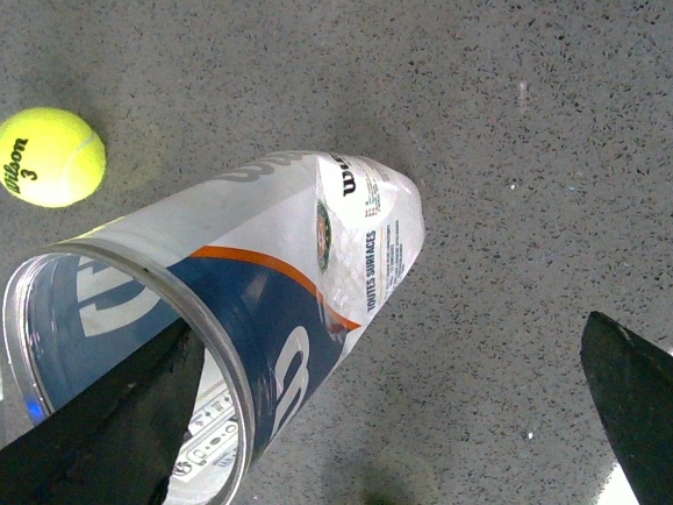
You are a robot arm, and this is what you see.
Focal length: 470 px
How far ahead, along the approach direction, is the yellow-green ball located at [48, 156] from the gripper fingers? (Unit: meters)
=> 0.215 m
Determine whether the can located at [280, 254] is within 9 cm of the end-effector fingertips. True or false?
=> true
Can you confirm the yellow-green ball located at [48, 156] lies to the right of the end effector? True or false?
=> false
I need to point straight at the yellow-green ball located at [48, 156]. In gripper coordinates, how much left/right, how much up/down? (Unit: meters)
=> 0.208 m to the left, then 0.040 m down
